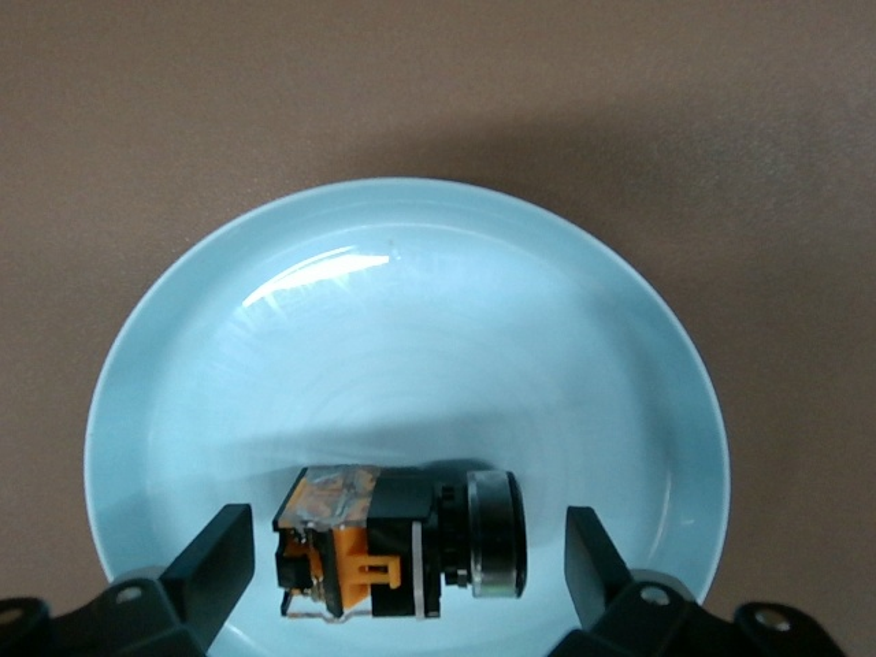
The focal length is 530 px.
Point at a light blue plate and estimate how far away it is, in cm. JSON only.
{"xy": [385, 322], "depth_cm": 15.3}
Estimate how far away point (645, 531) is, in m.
0.16
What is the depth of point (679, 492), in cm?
15.8
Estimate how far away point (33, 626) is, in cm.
9.5
